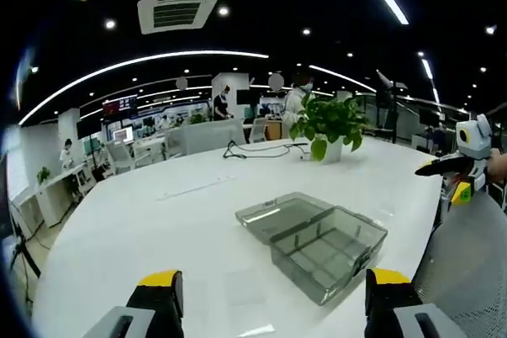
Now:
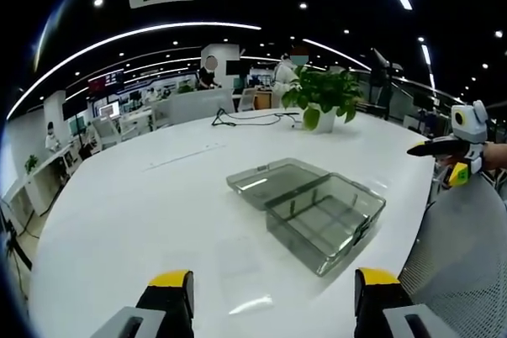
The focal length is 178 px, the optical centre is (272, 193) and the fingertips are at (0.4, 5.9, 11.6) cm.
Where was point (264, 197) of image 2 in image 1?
[270, 231]
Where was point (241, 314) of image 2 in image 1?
out of view
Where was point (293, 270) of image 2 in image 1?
[296, 300]
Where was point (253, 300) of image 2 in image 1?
[258, 327]
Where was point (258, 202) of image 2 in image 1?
[264, 236]
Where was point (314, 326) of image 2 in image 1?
out of view
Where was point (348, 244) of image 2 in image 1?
[348, 275]
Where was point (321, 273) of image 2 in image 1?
[322, 303]
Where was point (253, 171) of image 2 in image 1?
[261, 205]
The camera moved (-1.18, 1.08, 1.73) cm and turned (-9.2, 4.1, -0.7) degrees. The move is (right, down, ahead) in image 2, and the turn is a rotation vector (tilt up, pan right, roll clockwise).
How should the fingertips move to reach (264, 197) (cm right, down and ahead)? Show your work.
Match in image 1: (270, 231)
Lens distortion: small
With the camera's turn undone = (270, 231) rotated by (9.2, -4.1, 0.7) degrees = (257, 202)
Disparity in x = 257 − 264 = -7 px, too small to triangulate
Estimated depth ≈ 27.7 cm
Right of the camera = (x − centre x) × depth / focal length = (264 − 272) × 27.7 / 178 = -1.2 cm
Down from the camera = (y − centre y) × depth / focal length = (197 − 193) × 27.7 / 178 = 0.6 cm
From the fingertips = (right, down, depth) − fingertips = (-1.2, 0.6, 27.7) − (0.4, 5.9, 11.6) = (-1.6, -5.3, 16.1) cm
Would the fingertips close on that exact spot? no
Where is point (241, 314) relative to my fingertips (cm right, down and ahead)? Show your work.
Match in image 1: out of view, so can't triangulate
Estimated depth ≈ 15.3 cm
Right of the camera ≈ -3.3 cm
Down from the camera ≈ 12.6 cm
From the fingertips = (right, down, depth) − fingertips = (-3.3, 12.6, 15.3) − (0.4, 5.9, 11.6) = (-3.7, 6.7, 3.7) cm
Would the fingertips close on that exact spot? no
